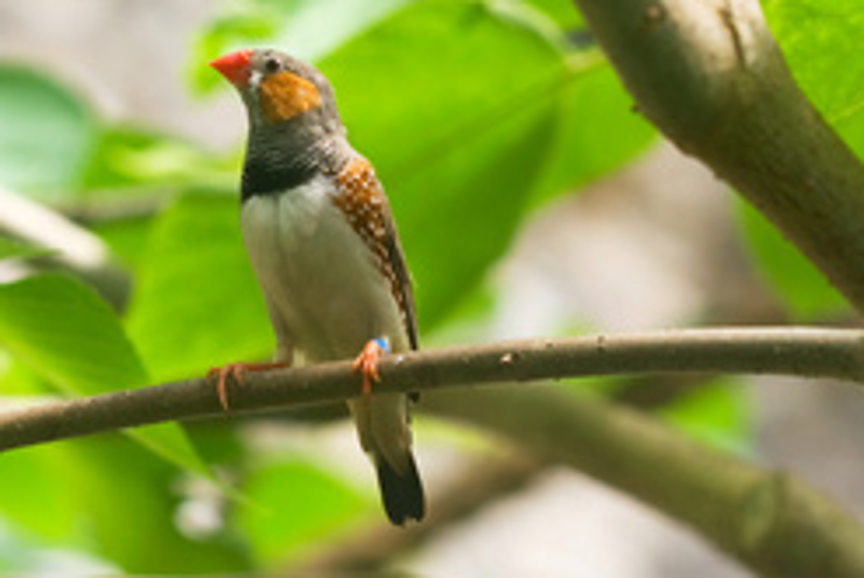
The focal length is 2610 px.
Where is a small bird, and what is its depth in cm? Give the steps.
Location: (327, 253)
Edge pixels: (264, 50), (404, 523)
Apparent size = √((404 − 264)² + (523 − 50)²) = 493 px
Real size ≈ 10.9 cm
Distance = focal length × real size ÷ apparent size = 2610 × 10.9 ÷ 493 = 57.7 cm
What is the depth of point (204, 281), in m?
0.583
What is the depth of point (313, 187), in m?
0.575
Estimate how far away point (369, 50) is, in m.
0.555
